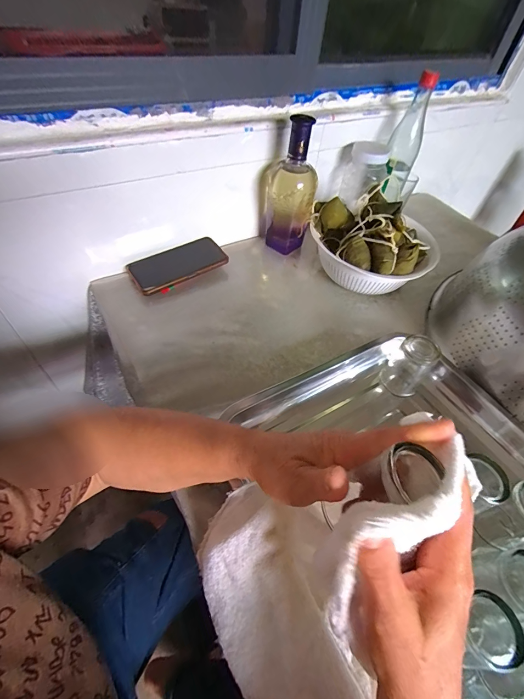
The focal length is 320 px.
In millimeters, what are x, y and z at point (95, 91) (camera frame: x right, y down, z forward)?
(-198, -306, 384)

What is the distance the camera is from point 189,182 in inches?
20.54

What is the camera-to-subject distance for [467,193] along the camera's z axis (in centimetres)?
102.6

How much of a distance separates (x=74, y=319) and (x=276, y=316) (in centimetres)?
35.7

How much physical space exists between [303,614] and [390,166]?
0.729 metres

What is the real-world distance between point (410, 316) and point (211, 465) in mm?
442

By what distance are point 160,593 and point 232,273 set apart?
0.546 m

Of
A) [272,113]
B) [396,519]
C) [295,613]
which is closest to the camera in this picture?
[396,519]

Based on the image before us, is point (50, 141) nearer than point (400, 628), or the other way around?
point (400, 628)

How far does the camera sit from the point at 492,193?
1.133m

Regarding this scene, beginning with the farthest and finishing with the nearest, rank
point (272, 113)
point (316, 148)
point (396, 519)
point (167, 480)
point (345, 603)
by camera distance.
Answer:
point (316, 148)
point (272, 113)
point (167, 480)
point (345, 603)
point (396, 519)

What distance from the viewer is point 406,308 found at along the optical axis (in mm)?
570

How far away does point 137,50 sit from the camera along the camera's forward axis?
41.7 cm

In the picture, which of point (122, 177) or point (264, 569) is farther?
point (122, 177)

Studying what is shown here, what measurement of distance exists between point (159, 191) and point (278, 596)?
539mm

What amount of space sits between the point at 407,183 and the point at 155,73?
0.540 m

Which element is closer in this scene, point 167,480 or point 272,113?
point 167,480

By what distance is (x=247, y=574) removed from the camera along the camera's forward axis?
281mm

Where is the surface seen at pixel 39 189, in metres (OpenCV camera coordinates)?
(-0.284, -0.204, 0.413)

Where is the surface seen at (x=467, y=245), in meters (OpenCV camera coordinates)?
(0.465, -0.236, 0.731)

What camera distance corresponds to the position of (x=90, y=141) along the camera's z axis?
1.347ft

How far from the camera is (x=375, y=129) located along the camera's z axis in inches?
25.28

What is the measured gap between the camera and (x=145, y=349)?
456mm
